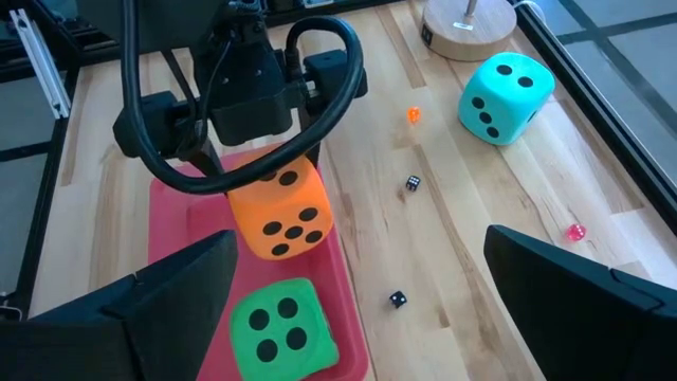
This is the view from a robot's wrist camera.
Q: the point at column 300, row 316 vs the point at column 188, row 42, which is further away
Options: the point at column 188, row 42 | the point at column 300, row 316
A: the point at column 300, row 316
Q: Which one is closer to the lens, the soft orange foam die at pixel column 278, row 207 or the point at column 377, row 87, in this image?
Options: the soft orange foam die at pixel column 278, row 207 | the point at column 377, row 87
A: the soft orange foam die at pixel column 278, row 207
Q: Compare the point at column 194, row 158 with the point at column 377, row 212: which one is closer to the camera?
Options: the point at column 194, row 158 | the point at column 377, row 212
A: the point at column 194, row 158
